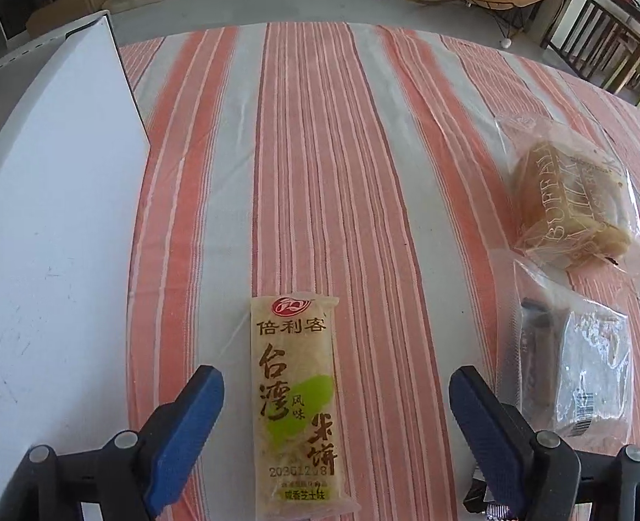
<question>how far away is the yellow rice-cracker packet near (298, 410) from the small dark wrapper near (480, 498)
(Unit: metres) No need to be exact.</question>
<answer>~0.09 metres</answer>
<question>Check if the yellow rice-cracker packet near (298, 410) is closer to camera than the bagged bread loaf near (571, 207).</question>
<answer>Yes</answer>
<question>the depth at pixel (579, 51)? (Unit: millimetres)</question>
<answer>1288 millimetres, roughly.</answer>
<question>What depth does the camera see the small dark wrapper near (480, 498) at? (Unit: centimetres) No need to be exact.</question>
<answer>It's about 11 centimetres away.</answer>
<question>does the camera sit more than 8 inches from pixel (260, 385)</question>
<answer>No</answer>
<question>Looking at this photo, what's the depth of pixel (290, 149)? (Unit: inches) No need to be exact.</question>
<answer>It's about 8 inches away.</answer>
